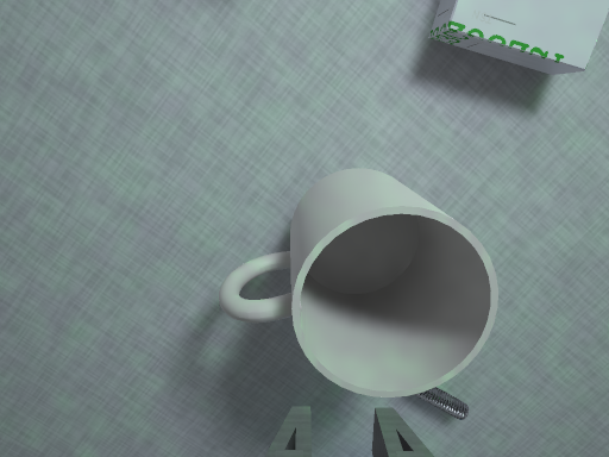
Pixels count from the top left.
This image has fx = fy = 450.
Prompt: Relative to the hand, does the mug at [376, 286] fall on the left or right?
Response: right

Prompt: Relative to my gripper, is point [268, 401] on the left or the right?
Response: left

Prompt: What translation, sideways and vertical only, points the jaws at point [130, 158]?
Response: left by 4.4 inches and up by 1.7 inches

Prompt: Find the distance between the mug at [376, 286] and the camera.
Response: 11.2 inches

Prompt: Which way to point [478, 160] from the tool tip, left or right?
Response: right

Prompt: tcp to point [268, 401] along the approach axis, how far
Response: 6.6 inches

Prompt: Forward distance along the gripper's axis, fingertips to point [478, 160]?
Response: 7.0 inches

